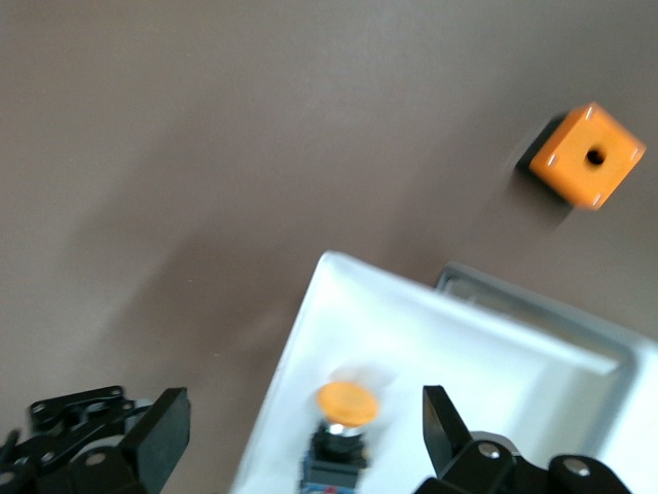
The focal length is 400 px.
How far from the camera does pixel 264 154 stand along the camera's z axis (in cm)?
44.6

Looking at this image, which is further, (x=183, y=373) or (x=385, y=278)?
(x=183, y=373)

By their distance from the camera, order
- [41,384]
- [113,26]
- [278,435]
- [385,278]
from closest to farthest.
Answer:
[385,278] < [278,435] < [113,26] < [41,384]

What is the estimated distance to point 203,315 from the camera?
472 millimetres

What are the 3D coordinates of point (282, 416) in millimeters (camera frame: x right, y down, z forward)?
(-33, 111, 262)

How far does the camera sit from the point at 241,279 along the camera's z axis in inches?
18.37

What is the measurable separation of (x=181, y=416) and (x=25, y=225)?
430 millimetres

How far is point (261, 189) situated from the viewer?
0.45 metres

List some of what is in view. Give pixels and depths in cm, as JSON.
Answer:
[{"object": "white drawer", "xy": [411, 329], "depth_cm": 25.2}]

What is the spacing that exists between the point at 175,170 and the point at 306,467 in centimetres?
33.7

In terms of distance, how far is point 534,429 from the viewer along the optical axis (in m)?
0.27

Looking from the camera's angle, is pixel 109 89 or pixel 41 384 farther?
pixel 41 384

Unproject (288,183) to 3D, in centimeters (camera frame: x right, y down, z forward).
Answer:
(-4.9, -7.4, 45.2)

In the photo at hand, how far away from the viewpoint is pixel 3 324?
46.4 cm

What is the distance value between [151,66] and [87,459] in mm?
431

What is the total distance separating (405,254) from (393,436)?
236 millimetres

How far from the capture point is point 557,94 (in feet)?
1.47

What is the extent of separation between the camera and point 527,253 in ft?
1.56
